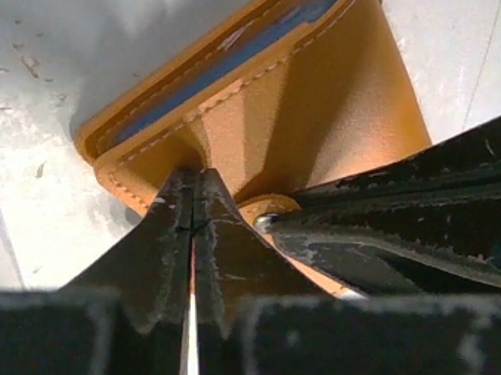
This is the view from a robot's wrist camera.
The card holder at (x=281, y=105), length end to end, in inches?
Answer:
3.0 inches
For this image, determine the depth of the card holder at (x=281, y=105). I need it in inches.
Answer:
5.7 inches
